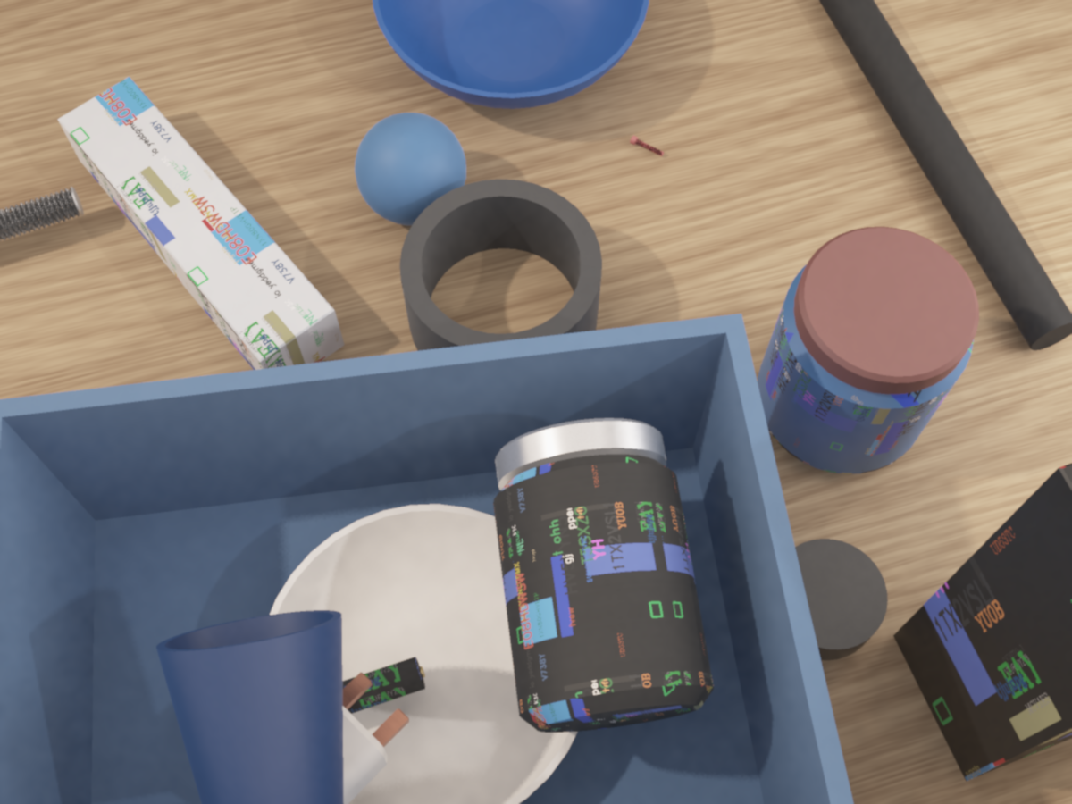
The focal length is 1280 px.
How far from the roll of tape near (498, 227) is the jar near (598, 578)? 0.235 meters
Width across the ball near (408, 165), please. 0.054 meters
depth of the ball near (408, 165) 0.626 meters
Looking at this photo, is the jar near (598, 578) or the roll of tape near (498, 227) farther from where the picture was taken? The roll of tape
